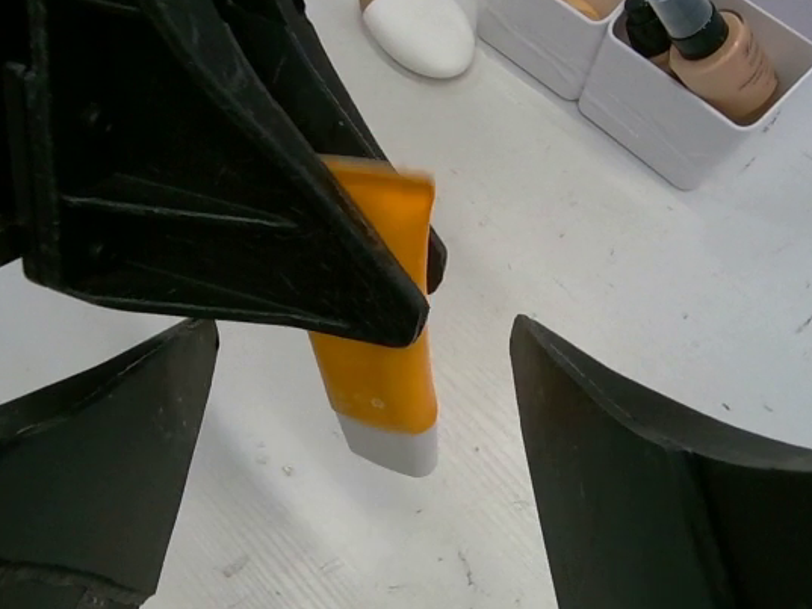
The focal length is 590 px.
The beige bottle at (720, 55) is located 24.0 cm from the end effector's fingertips.
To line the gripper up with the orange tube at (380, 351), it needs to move 0.5 cm right.
